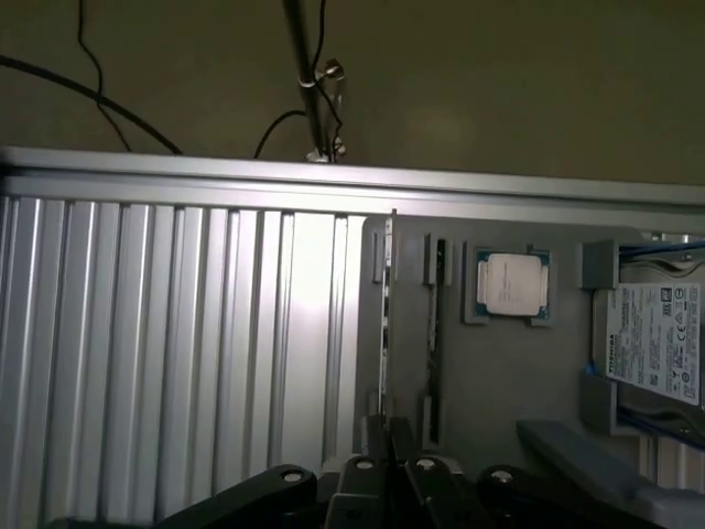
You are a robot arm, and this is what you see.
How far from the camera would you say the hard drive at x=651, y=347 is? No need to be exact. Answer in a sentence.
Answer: It's about 24 cm away.
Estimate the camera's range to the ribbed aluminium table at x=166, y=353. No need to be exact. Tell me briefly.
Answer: 32 cm, roughly.
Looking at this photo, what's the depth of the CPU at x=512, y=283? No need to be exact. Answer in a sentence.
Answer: That's 30 cm.
